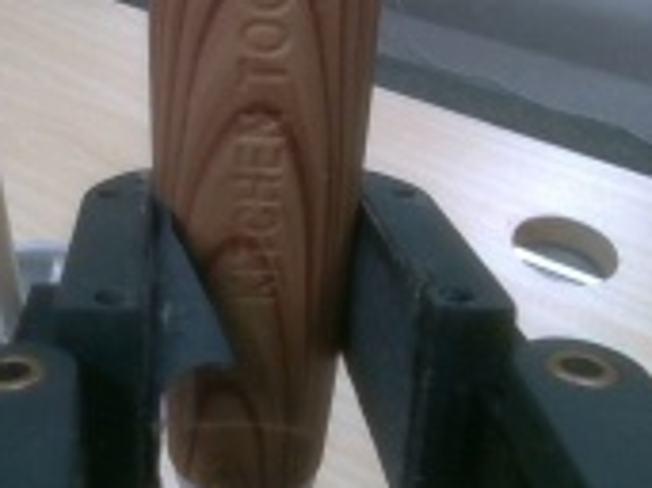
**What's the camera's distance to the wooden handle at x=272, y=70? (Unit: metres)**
0.085 metres

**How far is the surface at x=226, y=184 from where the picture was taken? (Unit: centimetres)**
9.0 centimetres

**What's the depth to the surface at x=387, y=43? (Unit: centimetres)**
185.6 centimetres

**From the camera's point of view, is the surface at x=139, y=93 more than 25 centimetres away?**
yes

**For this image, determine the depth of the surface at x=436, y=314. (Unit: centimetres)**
7.9 centimetres

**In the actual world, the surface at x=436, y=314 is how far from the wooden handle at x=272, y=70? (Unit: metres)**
0.029 metres

